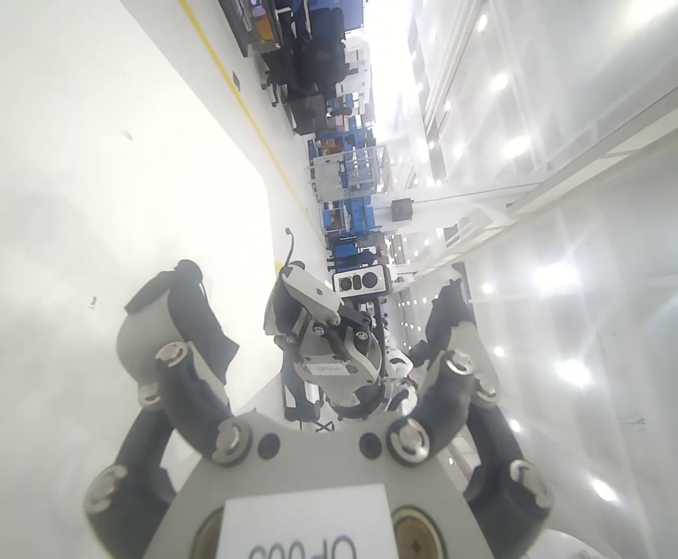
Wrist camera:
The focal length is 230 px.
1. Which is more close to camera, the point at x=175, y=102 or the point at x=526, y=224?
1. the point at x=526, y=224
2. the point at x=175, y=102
2. the point at x=175, y=102
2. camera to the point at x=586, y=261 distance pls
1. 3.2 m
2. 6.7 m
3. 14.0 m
1. 3.2 m
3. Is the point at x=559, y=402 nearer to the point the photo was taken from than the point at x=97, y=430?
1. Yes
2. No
2. No
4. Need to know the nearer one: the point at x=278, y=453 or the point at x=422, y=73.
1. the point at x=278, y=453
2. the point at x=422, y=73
1. the point at x=278, y=453
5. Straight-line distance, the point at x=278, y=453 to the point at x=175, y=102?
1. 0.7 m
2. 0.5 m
2. 0.5 m
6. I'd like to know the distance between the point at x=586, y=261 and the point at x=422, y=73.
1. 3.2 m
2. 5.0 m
2. 5.0 m
